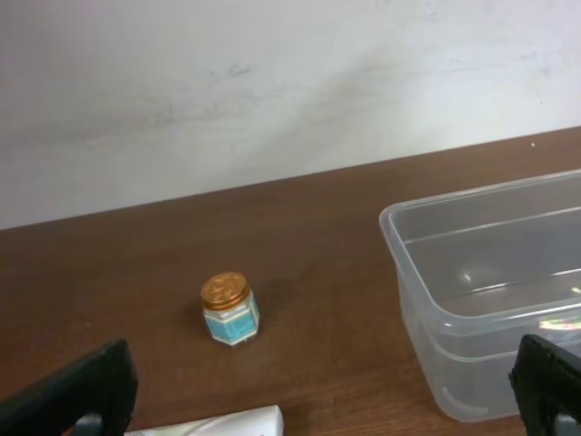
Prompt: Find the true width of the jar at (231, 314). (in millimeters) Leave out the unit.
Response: 43

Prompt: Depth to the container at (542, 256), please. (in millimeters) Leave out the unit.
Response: 338

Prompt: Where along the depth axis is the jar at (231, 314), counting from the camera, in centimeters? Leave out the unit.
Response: 31.5

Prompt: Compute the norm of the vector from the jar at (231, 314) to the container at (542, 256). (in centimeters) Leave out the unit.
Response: 26.8

